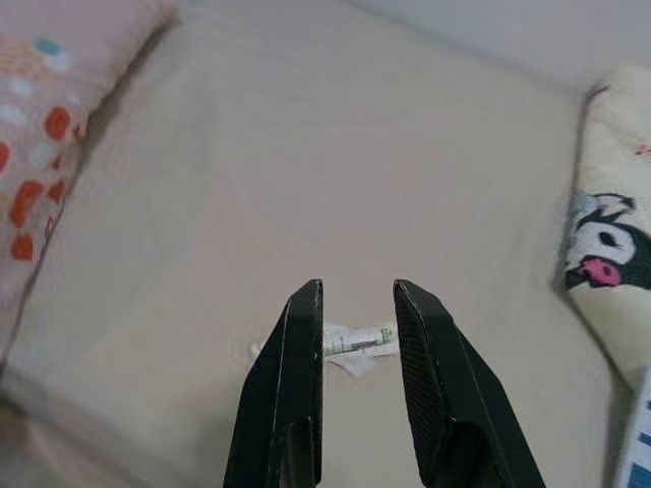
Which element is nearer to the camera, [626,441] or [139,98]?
[626,441]

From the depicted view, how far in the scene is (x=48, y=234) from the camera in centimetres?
41.5

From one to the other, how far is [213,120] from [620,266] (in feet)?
1.787

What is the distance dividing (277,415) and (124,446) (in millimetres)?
344

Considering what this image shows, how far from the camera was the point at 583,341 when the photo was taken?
0.453 meters

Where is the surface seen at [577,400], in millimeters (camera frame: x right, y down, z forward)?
(250, 160, 412)

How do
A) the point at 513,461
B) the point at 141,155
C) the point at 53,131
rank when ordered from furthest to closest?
the point at 141,155, the point at 53,131, the point at 513,461

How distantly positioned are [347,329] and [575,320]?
267 millimetres

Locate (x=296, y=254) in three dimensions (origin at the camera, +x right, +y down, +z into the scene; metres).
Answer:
(-0.033, 0.017, 0.465)

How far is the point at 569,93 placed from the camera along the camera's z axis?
81.6 centimetres

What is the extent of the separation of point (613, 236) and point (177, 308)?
0.499 metres

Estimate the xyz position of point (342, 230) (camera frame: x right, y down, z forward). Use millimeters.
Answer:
(20, -11, 499)

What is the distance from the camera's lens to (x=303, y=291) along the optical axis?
0.320ft

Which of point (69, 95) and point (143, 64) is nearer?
point (69, 95)

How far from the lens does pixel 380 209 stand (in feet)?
1.748

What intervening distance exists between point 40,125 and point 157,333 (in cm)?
23.5

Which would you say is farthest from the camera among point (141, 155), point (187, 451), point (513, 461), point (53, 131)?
point (141, 155)

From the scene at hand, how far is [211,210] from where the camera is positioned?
1.622 ft

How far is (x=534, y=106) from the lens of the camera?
77.4 centimetres

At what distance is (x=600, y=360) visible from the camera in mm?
442

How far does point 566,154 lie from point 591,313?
0.345 meters

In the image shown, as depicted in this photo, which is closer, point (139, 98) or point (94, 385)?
point (94, 385)

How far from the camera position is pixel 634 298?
0.421m
